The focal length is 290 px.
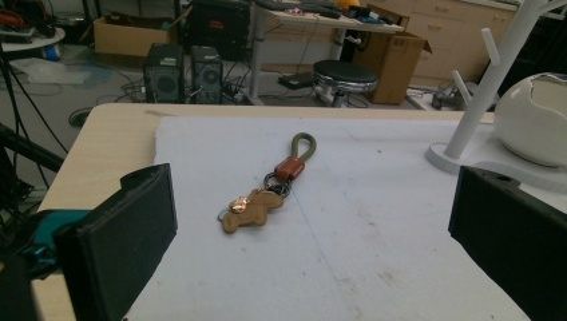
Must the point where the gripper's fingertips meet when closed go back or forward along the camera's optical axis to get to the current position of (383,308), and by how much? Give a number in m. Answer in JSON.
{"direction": "forward", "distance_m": 0.087}

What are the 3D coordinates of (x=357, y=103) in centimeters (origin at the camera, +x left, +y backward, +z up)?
(-58.0, -227.4, 44.6)

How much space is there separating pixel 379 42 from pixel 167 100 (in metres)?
1.669

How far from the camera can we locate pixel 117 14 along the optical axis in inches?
92.03

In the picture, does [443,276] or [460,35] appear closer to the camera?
[443,276]

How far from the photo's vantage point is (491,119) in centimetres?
57.1

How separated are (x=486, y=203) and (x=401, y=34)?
2.440 m

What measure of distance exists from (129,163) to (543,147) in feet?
1.658

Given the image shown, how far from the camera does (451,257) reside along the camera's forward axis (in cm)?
25.1

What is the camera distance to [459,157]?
0.376m

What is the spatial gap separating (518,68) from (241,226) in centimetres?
309.0

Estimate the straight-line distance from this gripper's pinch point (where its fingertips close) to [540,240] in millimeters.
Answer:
69

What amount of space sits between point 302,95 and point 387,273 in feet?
6.812

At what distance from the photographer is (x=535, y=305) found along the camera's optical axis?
0.065 metres

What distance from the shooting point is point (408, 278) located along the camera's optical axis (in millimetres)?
225

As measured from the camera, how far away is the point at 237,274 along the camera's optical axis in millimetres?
205

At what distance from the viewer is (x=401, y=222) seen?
0.277 metres

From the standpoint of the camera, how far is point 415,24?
2.406 metres

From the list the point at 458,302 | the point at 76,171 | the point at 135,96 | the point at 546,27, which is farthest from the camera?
the point at 546,27

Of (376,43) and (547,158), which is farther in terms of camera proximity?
(376,43)

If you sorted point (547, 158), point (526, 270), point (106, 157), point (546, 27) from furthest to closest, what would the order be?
point (546, 27)
point (547, 158)
point (106, 157)
point (526, 270)

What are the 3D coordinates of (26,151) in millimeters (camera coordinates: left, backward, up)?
(859, -960, 29)

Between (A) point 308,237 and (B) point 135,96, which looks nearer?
(A) point 308,237

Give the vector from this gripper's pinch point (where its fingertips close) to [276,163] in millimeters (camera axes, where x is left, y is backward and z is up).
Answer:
(18, -212, 4)

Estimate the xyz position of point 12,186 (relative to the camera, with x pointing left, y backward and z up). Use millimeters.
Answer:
(873, -928, -84)

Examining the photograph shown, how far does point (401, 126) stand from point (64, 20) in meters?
2.916

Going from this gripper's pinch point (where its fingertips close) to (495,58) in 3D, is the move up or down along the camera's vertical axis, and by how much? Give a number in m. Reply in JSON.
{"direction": "up", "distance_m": 0.116}
